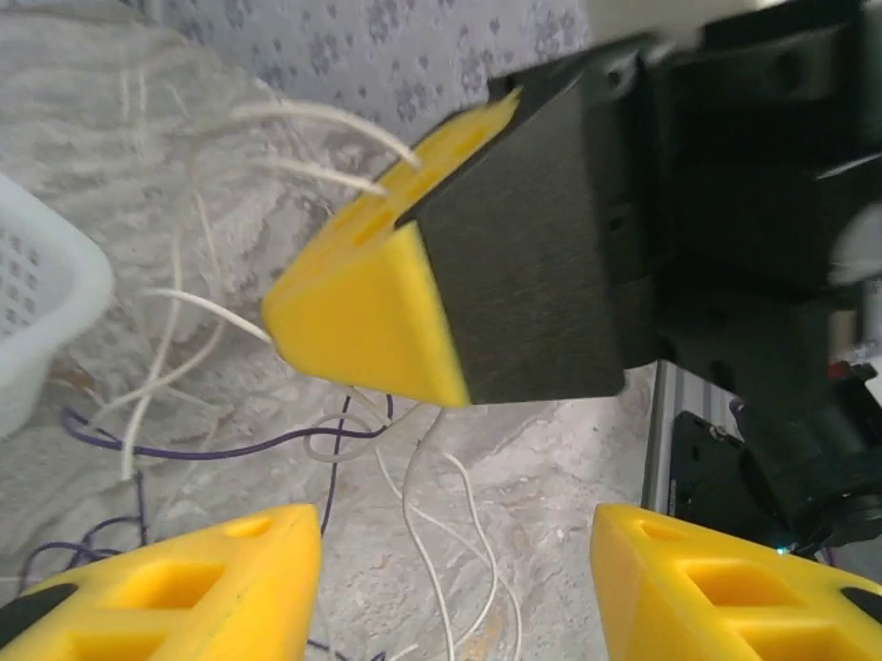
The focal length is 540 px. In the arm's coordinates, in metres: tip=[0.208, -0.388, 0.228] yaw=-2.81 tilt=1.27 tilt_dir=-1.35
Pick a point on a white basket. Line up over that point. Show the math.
White basket: at (57, 276)
Spot straight below the gripper: below the image
Gap right in the image ~ -0.143 m
Gap up in the image ~ 0.138 m
Image right, in the arm's axes = (cos(yaw), sin(yaw)) = (cos(-2.81), sin(-2.81)) = (-0.946, -0.326)
Image up, in the arm's axes = (-sin(yaw), cos(yaw)) = (0.326, -0.946)
Move = gap right * image right + gap up * image up = -0.143 * (-0.946, -0.326) + 0.138 * (0.326, -0.946) = (0.180, -0.084) m
Target = tip + move = (0.208, -0.388) + (0.180, -0.084) = (0.388, -0.472) m
Distance to move = sqrt(0.180**2 + (-0.084)**2) = 0.199 m
Lined up before the move (within 0.02 m)? 0.199 >= 0.02, so no
